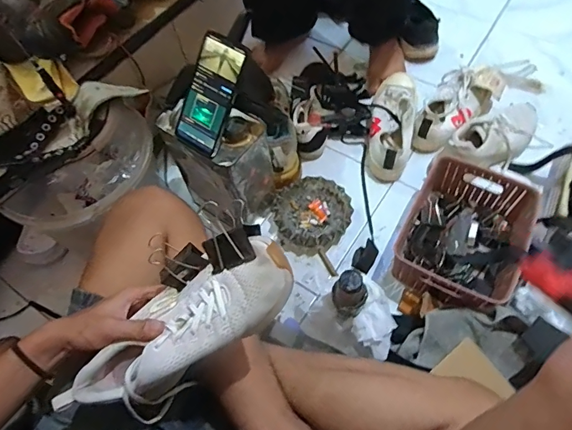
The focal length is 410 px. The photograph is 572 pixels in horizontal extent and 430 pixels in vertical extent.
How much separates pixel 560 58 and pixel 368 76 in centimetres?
48.9

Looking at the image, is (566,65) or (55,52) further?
(566,65)

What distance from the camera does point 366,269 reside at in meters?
0.766

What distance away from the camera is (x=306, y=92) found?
937 millimetres

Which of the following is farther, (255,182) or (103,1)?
(103,1)

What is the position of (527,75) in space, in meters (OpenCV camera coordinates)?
(0.588, -0.339, 0.983)

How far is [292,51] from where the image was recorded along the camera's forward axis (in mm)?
1065

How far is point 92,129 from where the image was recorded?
25.12 inches

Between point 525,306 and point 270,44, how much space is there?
2.658 feet

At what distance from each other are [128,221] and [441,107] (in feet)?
2.268

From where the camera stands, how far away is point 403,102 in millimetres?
854

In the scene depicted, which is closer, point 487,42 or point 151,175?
point 151,175

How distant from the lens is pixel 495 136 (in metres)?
0.799

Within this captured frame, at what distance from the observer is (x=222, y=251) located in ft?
1.490

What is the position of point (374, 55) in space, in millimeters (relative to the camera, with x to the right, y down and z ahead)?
(214, -387, 987)

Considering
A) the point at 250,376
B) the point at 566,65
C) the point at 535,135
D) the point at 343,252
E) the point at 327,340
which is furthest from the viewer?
the point at 566,65

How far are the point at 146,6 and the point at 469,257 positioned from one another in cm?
86.5

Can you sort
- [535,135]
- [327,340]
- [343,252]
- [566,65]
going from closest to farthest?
[327,340] < [343,252] < [535,135] < [566,65]

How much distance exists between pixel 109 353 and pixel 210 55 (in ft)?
1.332

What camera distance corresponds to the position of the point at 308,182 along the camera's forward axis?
0.834m

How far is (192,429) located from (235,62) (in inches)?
20.43

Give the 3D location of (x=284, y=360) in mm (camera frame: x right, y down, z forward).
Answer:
(-2, 205, 588)

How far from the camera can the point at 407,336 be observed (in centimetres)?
65.4
